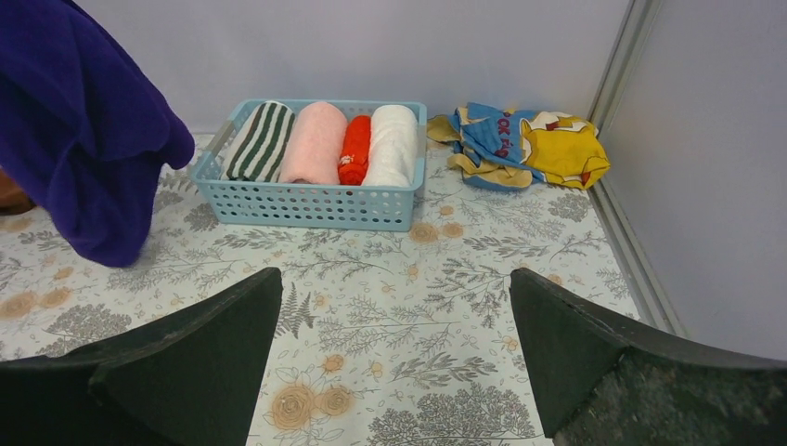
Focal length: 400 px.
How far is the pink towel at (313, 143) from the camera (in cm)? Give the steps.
Physical span ≈ 7.2 cm
Endpoints: (289, 140), (341, 147)
Span in pixels = √((341 - 289)² + (147 - 140)²) = 52 px
Distance = focal length · physical span / span in pixels = 400 · 7.2 / 52 = 55.4 cm
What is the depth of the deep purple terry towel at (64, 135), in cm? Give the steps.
Physical span ≈ 14.8 cm
Endpoints: (15, 179), (139, 69)
Span in pixels = √((139 - 15)² + (179 - 69)²) = 166 px
Distance = focal length · physical span / span in pixels = 400 · 14.8 / 166 = 35.7 cm
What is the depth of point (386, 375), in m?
0.407
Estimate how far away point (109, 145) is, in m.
0.378
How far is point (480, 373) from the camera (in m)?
0.407
